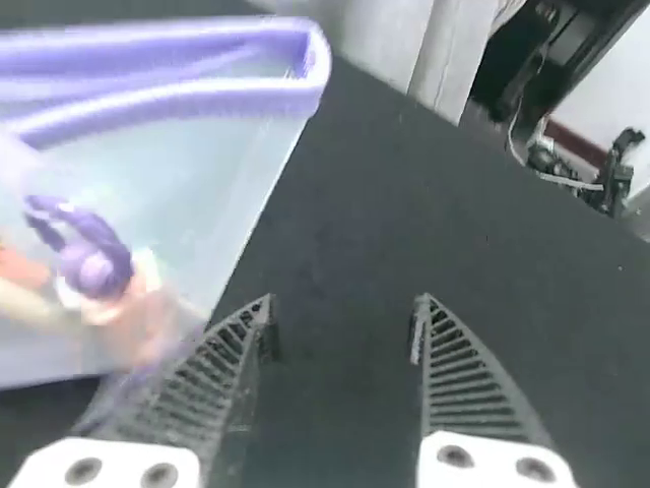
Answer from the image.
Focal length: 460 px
1. Which is at less depth: point (260, 242) or point (335, 75)? Tell me briefly.
The closer one is point (260, 242).
2. Which is at less depth: point (467, 155) or point (203, 360)? Tell me briefly.
The closer one is point (203, 360).
3. Which is at less depth: point (380, 426) or point (580, 234)? Tell me briefly.
The closer one is point (380, 426).
4. i need the depth for point (560, 98)
(Unit: cm) Tell me briefly.
160.8 cm, roughly.
5. Point (467, 155) to point (580, 234), how far, in cm? Tell me briefly.
About 11.6 cm apart.
